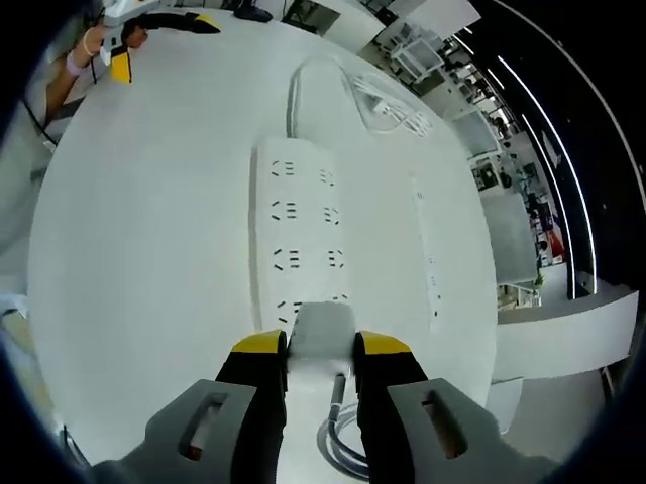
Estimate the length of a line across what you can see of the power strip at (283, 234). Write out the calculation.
Physical size ≈ 9.3 cm
Endpoints: (250, 237), (341, 231)
Size in the image = √((341 - 250)² + (237 - 231)²) = 91 px
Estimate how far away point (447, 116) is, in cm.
137.0
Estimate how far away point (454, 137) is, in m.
0.750
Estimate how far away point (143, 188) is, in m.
0.147
